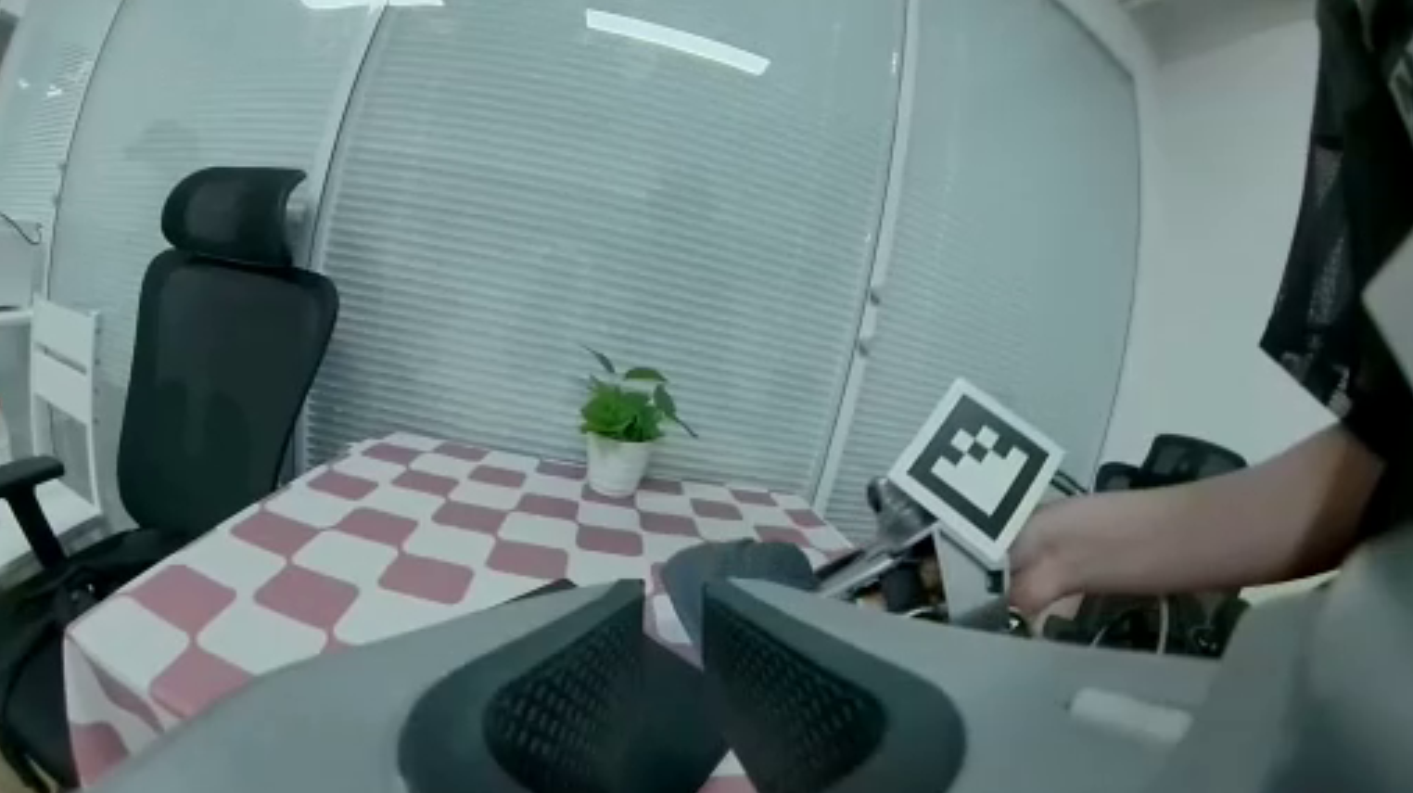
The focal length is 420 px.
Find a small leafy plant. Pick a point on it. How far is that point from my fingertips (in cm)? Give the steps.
Where the fingertips would meet: pixel (704, 573), depth: about 11.0 cm
Small leafy plant: pixel (630, 404), depth: about 66.0 cm
Forward = object depth - fingertip depth = 66.0 - 11.0 = 55.0 cm
Right of the fingertips: about -8.0 cm
Down from the fingertips: about -1.5 cm
Straight-line distance = sqrt(forward^2 + right^2 + down^2) = sqrt(55.0^2 + (-8.0)^2 + (-1.5)^2) = 55.6 cm
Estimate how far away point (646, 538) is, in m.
0.54
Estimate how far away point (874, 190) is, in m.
0.79
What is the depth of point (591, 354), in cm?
75.6
